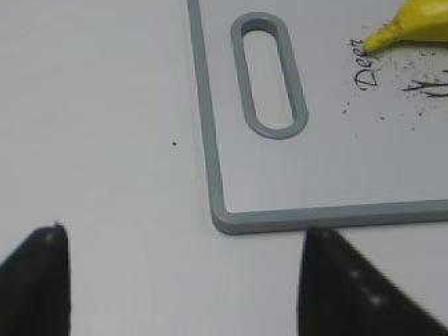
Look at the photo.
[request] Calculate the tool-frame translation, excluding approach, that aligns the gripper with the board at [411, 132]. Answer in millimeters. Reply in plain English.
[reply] You'd move 143 millimeters right and 86 millimeters down.
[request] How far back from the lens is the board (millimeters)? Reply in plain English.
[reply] Estimated at 404 millimeters.
